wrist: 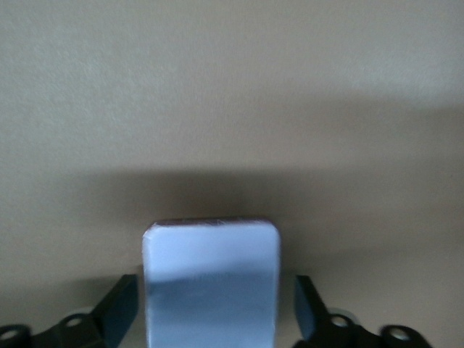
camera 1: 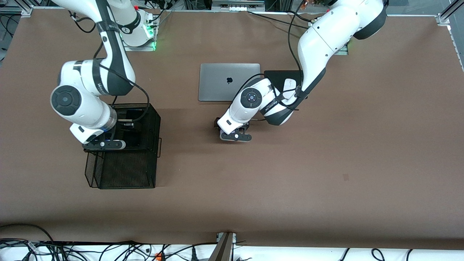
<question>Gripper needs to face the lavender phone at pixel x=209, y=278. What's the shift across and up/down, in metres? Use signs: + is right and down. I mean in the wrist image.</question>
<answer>-0.002, -0.014</answer>
